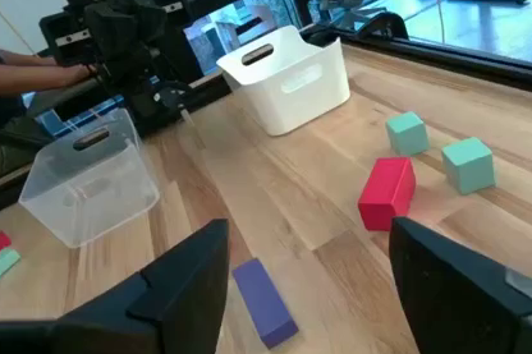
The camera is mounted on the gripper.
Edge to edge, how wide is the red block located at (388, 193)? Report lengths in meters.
0.038 m
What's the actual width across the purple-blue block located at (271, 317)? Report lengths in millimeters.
25 mm
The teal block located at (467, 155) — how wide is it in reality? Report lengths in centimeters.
3.7 cm
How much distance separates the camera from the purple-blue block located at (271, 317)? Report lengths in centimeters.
28.3 cm
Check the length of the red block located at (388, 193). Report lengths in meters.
0.068 m
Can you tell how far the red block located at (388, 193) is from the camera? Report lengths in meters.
0.321 m
